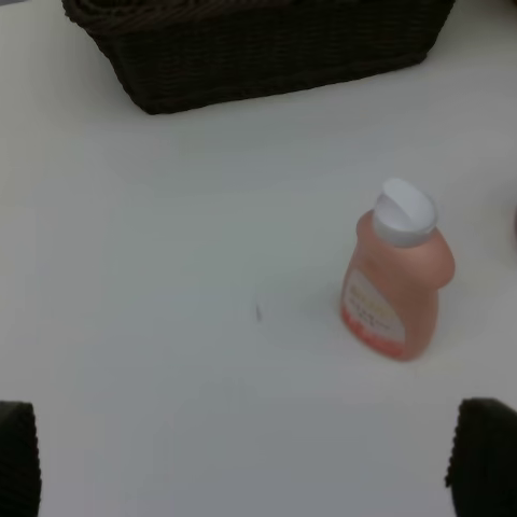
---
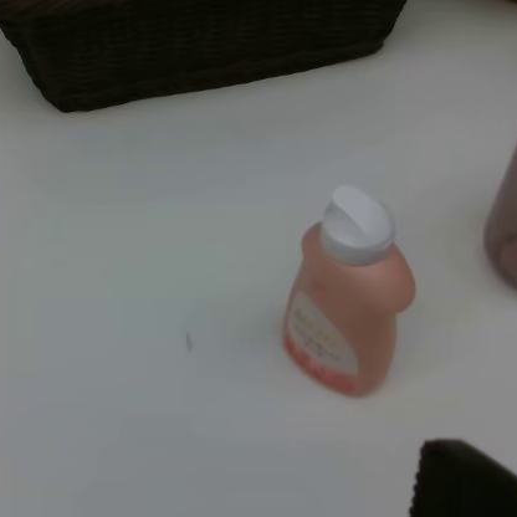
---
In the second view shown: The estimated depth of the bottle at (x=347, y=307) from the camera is 12.5in.
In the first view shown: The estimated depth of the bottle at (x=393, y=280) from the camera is 12.4in.
